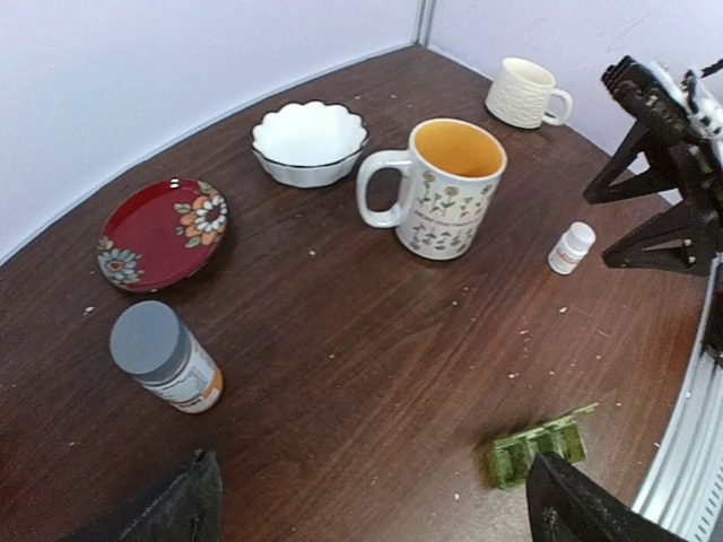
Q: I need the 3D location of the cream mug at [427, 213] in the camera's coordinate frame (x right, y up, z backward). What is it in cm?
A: (5.0, 6.1, -33.5)
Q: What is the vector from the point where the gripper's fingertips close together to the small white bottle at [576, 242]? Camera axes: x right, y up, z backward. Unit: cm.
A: (21.4, 9.5, -26.6)
